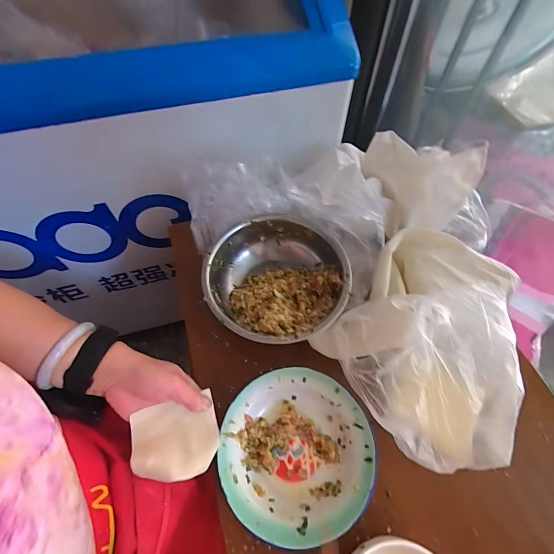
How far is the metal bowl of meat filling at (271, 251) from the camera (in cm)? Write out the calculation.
Edges: (201, 280), (351, 280)
Physical size ≈ 21.7 cm
Size in the image = 351 − 201 = 150 px
Focal length ≈ 300 px
Distance from the camera = focal length × physical size / size in the image = 300 × 21.7 / 150 = 43.4 cm
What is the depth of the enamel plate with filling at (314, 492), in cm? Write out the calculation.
Edges: (296, 367), (296, 551)
Physical size ≈ 21.4 cm
Size in the image = 551 − 367 = 184 px
Distance from the camera = focal length × physical size / size in the image = 300 × 21.4 / 184 = 34.9 cm
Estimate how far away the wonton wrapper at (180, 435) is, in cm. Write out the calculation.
Edges: (174, 402), (174, 482)
Physical size ≈ 8.7 cm
Size in the image = 482 − 402 = 80 px
Distance from the camera = focal length × physical size / size in the image = 300 × 8.7 / 80 = 32.6 cm
